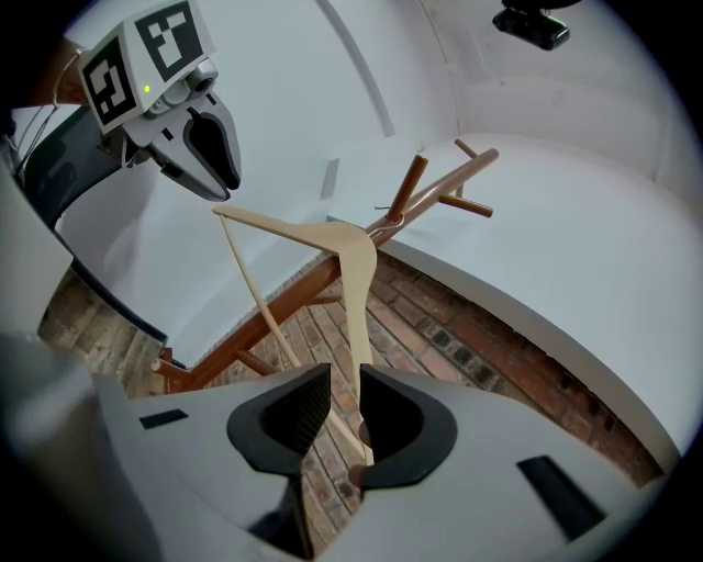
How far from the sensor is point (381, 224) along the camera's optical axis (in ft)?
0.724

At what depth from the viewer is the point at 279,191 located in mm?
736

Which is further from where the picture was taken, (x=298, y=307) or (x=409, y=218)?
(x=409, y=218)

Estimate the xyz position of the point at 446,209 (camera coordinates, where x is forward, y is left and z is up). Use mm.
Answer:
(461, -299, 230)

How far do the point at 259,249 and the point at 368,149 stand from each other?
84.8cm

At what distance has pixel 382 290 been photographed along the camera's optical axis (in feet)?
1.830

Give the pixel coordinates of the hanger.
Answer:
(357,265)

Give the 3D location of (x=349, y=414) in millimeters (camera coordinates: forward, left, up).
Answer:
(341, 5, -323)

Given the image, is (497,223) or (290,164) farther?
(290,164)

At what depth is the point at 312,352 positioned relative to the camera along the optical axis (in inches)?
19.73

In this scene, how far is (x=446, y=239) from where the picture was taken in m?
0.385

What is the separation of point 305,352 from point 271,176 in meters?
0.818

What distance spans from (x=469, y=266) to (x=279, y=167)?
90.0 centimetres

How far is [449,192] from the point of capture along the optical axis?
0.799ft

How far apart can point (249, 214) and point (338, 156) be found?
2.746 feet

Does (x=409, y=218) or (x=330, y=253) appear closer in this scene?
(x=330, y=253)

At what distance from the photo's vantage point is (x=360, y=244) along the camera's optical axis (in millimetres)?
196

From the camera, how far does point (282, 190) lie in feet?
2.435
